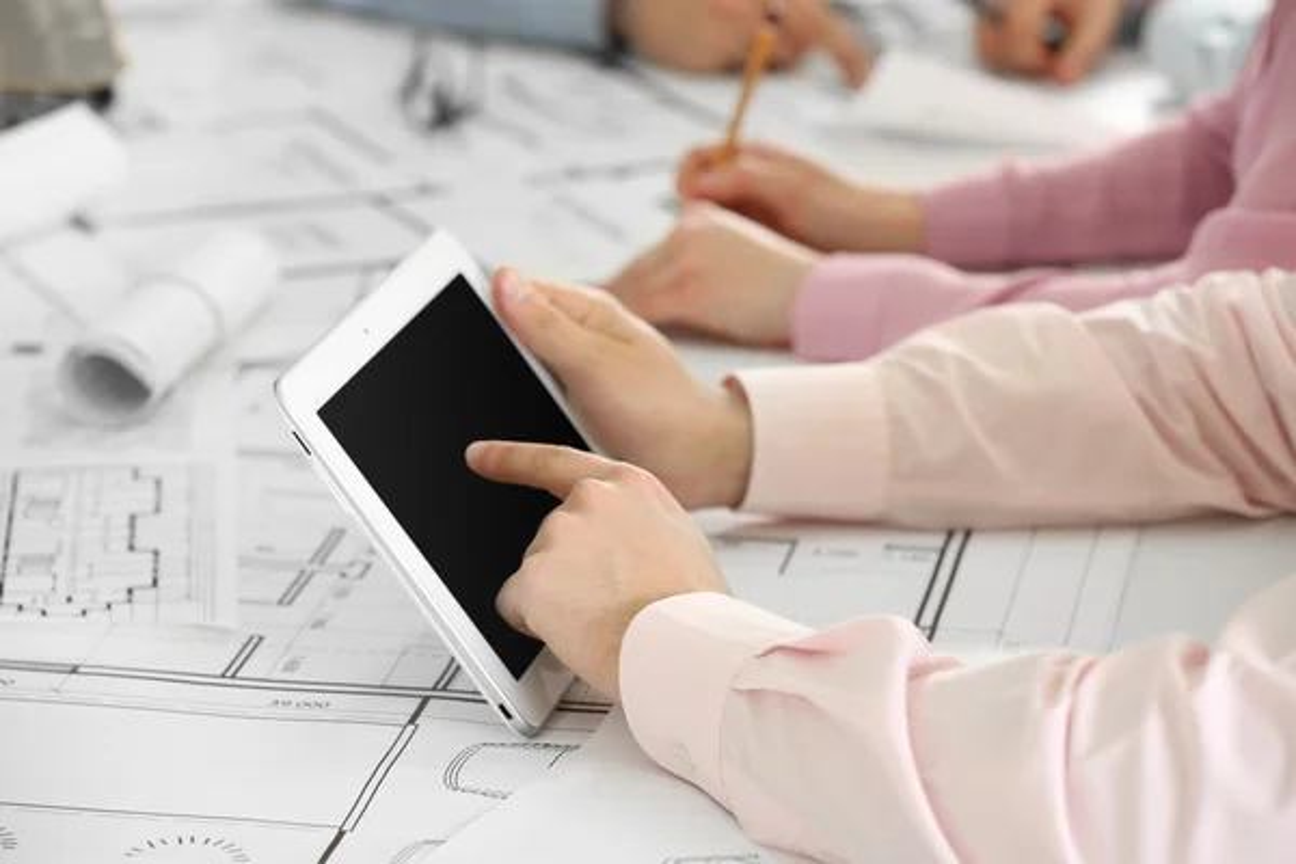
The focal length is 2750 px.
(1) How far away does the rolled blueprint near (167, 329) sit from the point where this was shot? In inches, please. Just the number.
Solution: 52.5
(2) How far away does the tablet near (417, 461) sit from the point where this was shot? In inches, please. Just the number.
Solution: 43.0
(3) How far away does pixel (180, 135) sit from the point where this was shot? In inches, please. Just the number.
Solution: 65.9
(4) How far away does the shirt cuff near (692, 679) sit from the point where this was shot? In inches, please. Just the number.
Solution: 40.8
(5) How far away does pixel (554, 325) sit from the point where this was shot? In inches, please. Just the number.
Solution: 46.3
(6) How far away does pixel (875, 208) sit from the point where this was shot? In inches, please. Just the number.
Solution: 59.2
